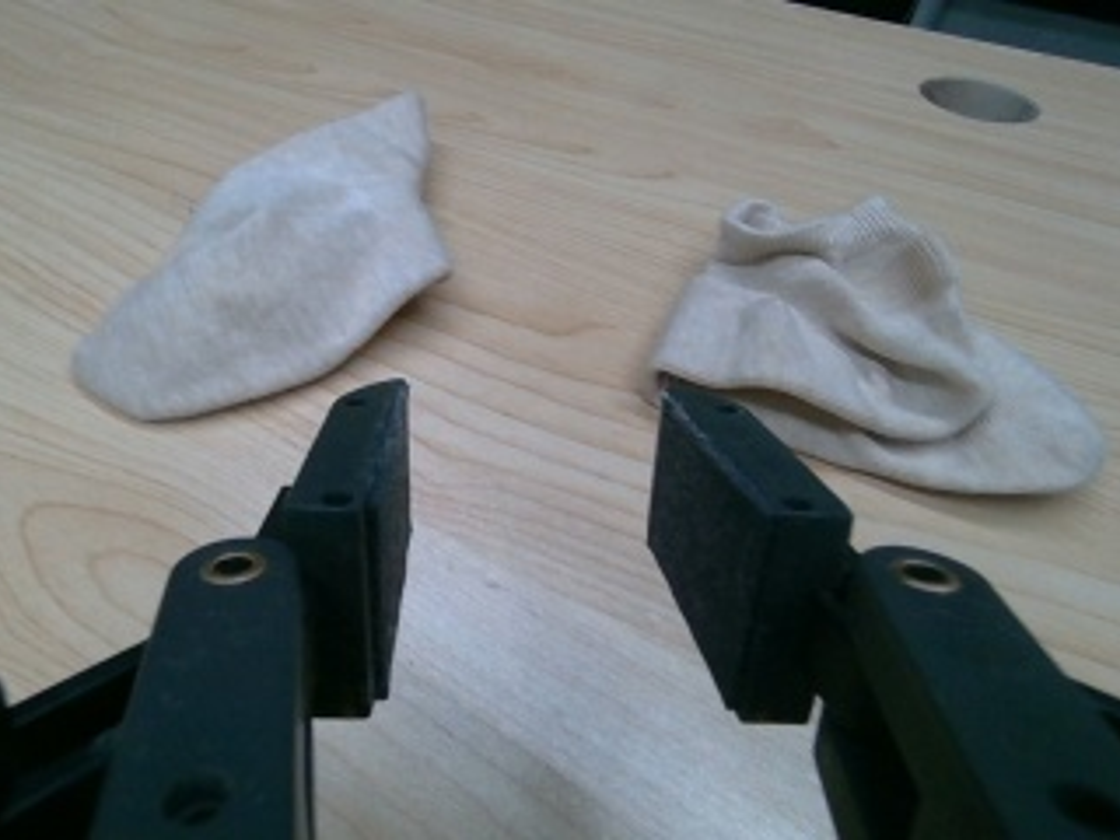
Tell me if the cream sock at (x=820, y=323) would slide into a 1 inch opening without touching the sides.
no
How much distance lies between the small sock at (x=309, y=250) and the cream sock at (x=820, y=323), point to point?
5.2 inches
